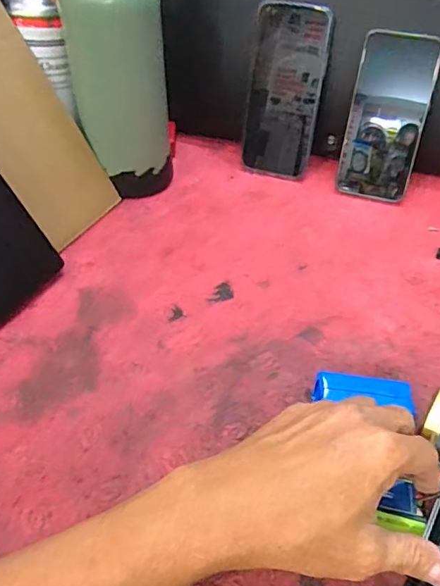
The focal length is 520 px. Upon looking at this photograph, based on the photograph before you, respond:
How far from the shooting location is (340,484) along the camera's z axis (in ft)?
0.753

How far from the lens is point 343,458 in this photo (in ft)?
0.772

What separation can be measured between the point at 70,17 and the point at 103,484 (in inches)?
15.45

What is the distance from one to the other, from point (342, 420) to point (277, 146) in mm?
416

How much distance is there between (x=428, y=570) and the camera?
24.4cm

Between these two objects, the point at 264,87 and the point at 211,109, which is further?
the point at 211,109

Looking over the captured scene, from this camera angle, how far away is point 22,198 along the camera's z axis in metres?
0.470

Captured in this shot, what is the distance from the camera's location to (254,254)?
488 mm

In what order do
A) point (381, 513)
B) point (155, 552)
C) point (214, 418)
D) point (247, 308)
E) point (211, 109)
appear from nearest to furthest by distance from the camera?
point (155, 552)
point (381, 513)
point (214, 418)
point (247, 308)
point (211, 109)

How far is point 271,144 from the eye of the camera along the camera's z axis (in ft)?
1.973

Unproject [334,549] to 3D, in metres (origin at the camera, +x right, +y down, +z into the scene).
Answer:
(0.052, 0.117, 0.224)

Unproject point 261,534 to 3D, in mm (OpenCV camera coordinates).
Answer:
(18, 106, 219)

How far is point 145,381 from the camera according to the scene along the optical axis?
38.9 centimetres

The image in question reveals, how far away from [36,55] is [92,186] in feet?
0.406

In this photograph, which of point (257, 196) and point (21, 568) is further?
point (257, 196)

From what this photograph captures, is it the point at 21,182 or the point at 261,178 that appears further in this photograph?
the point at 261,178

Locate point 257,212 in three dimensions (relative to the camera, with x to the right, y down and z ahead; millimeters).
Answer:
(40, -83, 549)

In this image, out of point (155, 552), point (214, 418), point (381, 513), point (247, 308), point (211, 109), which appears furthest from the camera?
point (211, 109)

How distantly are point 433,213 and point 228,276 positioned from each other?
9.56 inches

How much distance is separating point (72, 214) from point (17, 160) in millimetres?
69

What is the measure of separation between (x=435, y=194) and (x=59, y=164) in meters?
0.393

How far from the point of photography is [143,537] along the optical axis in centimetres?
22.2

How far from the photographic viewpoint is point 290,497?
8.92 inches
